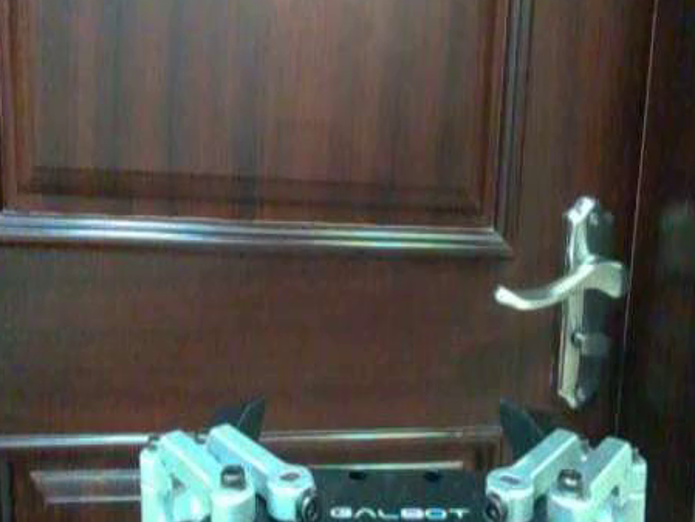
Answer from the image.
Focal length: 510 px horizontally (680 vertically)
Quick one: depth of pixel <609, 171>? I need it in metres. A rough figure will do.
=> Depth: 0.44 metres.
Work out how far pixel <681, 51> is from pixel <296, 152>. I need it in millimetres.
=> About 315 millimetres apart.
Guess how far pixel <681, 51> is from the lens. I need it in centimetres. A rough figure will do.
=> Depth: 39 centimetres.
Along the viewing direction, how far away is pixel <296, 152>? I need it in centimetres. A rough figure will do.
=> I'd estimate 41 centimetres.
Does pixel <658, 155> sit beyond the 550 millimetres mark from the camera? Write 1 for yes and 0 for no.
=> 0
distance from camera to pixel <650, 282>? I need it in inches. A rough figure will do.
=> 17 inches or so.
